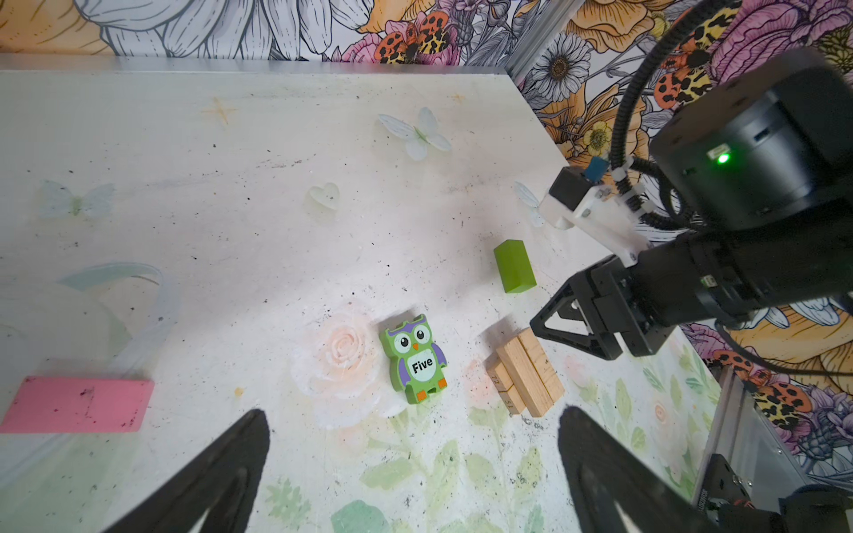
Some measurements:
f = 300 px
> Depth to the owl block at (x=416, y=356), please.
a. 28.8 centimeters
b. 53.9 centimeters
a
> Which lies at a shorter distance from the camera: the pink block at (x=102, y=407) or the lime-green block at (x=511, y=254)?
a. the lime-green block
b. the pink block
b
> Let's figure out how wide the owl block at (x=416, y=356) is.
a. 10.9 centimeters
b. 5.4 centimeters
b
